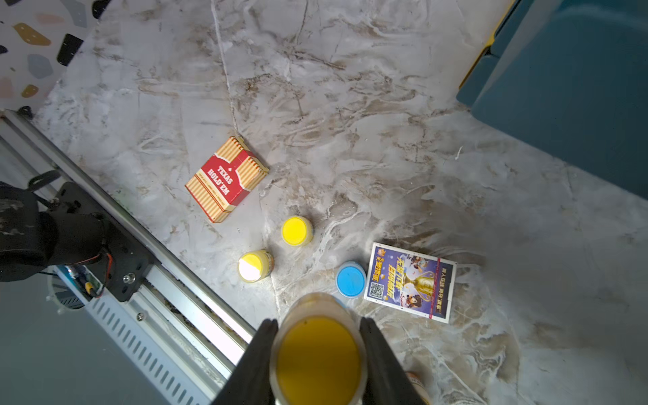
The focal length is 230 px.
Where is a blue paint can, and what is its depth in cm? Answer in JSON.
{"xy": [352, 276], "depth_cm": 24.2}
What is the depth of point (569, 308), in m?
0.234
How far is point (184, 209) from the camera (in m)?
0.323
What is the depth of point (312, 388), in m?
0.072
